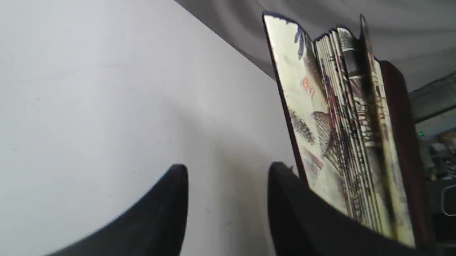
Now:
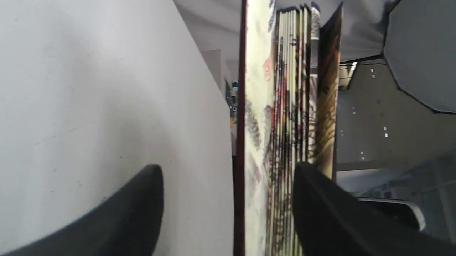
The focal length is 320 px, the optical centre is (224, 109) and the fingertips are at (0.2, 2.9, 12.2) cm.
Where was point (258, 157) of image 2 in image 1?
[314, 149]
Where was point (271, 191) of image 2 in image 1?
[344, 177]
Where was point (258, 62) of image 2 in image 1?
[294, 82]
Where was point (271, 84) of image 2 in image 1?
[319, 96]
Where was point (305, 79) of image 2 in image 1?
[346, 82]
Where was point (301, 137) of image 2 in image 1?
[355, 127]
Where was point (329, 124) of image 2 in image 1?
[377, 110]
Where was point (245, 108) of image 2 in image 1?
[290, 116]
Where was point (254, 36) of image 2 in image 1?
[284, 66]
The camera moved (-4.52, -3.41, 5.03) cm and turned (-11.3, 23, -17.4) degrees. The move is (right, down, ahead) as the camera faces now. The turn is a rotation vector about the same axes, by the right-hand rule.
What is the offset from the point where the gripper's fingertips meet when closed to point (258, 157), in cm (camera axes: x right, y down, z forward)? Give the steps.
Same point in image 1: (314, 149)
Lens distortion: small
Without the rotation = (314, 149) rotated by (11.3, -23, 17.4) degrees = (178, 90)
Shift in x = 178 - 258 = -80 px
Pixels from centre = 178 - 224 = -46 px
Depth = (focal length * move right - pixels from centre * move ahead) / shift = (320 * (-4.52) - (-46) * 5.03) / (-80) = (-1446.4 - (-231.38)) / (-80) = -1215.02 / (-80) = 15.2 cm
Right of the camera = (x - centre x) * depth / focal length = (258 - 224) * 15.2 / 320 = 1.6 cm
Down from the camera = (y - centre y) * depth / focal length = (157 - 109) * 15.2 / 320 = 2.3 cm
From the fingertips = (right, down, depth) - fingertips = (1.6, 2.3, 15.2) - (0.2, 2.9, 12.2) = (1.4, -0.6, 3.0) cm
Would the fingertips close on that exact spot? no
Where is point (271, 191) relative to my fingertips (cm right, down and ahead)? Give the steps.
Same point in image 1: (344, 177)
Lens distortion: small
Without the rotation = (344, 177) rotated by (11.3, -23, 17.4) degrees = (196, 122)
Shift in x = 196 - 271 = -75 px
Pixels from centre = 196 - 224 = -28 px
Depth = (focal length * move right - pixels from centre * move ahead) / shift = (320 * (-4.52) - (-28) * 5.03) / (-75) = (-1446.4 - (-140.84)) / (-75) = -1305.56 / (-75) = 17.4 cm
Right of the camera = (x - centre x) * depth / focal length = (271 - 224) * 17.4 / 320 = 2.6 cm
Down from the camera = (y - centre y) * depth / focal length = (191 - 109) * 17.4 / 320 = 4.5 cm
From the fingertips = (right, down, depth) - fingertips = (2.6, 4.5, 17.4) - (0.2, 2.9, 12.2) = (2.4, 1.6, 5.2) cm
Would the fingertips close on that exact spot? no
